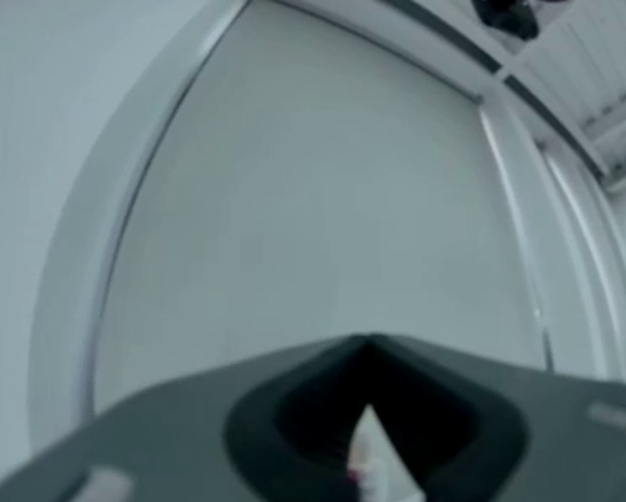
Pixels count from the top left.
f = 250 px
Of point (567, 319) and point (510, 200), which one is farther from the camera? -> Point (510, 200).
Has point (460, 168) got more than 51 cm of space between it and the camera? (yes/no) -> yes
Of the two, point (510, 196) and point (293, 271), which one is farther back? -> Point (510, 196) sits farther back.
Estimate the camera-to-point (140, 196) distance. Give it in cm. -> Depth: 45.8 cm.
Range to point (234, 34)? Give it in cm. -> 68.1 cm from the camera.
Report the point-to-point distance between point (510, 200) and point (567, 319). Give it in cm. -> It comes to 64.0 cm.
